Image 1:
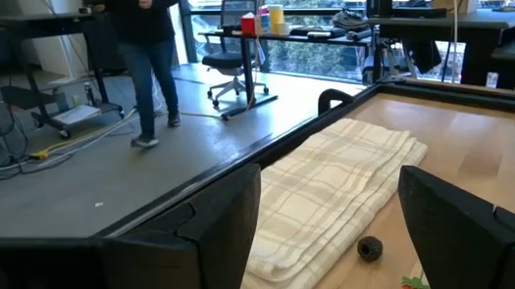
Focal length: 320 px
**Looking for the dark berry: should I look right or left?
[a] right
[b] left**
a

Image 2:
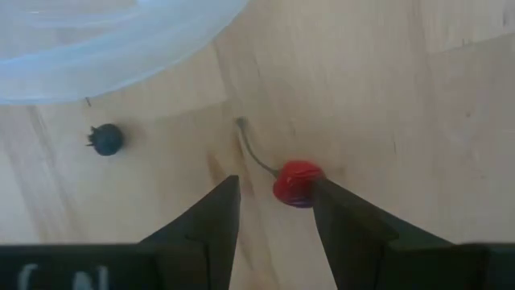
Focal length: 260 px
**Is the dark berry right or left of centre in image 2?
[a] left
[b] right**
a

